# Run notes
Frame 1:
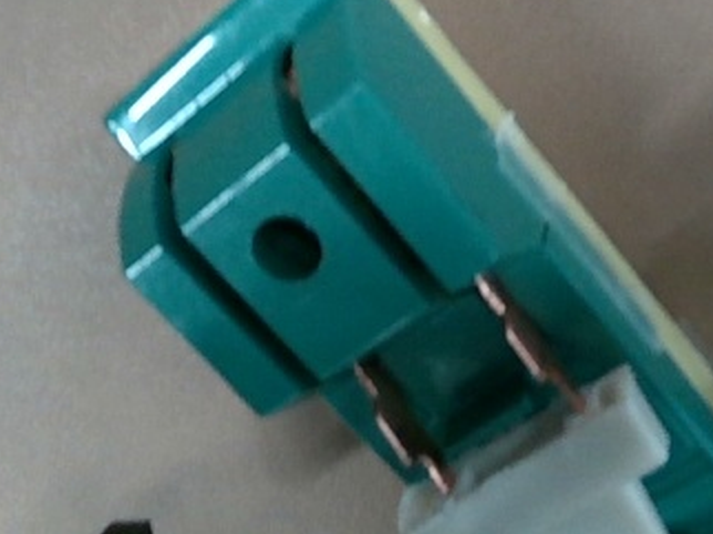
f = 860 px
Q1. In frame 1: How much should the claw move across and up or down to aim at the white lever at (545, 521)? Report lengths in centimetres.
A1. right 2.1, then up 2.3

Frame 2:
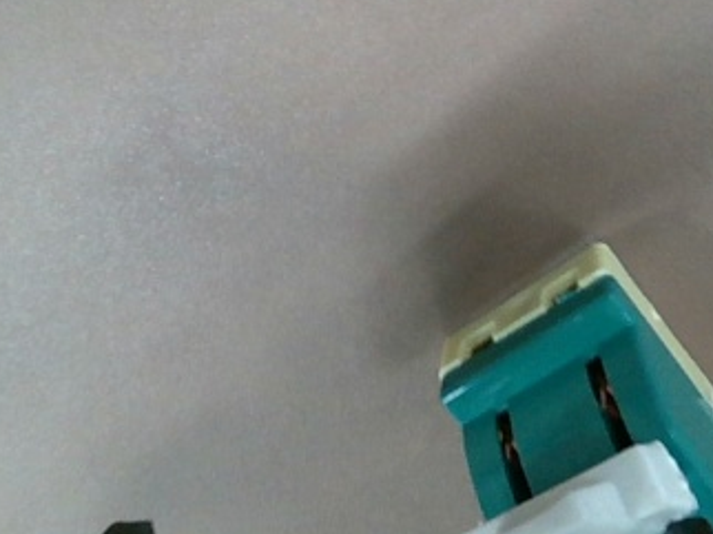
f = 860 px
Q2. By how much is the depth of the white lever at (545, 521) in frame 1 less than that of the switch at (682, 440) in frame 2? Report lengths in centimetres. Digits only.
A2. 3.3

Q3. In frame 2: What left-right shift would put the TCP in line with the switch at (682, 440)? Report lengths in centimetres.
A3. right 4.9

